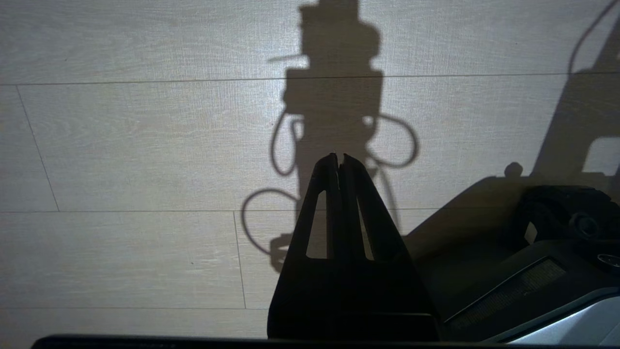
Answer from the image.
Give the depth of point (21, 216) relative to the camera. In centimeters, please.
Depth: 50.9cm.

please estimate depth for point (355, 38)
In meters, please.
Around 0.402m.

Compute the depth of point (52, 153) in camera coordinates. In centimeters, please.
Estimated at 46.7cm.

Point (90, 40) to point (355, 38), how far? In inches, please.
roughly 13.7in

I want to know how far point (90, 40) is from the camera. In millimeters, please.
Roughly 409mm from the viewpoint.

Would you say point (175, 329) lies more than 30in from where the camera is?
No

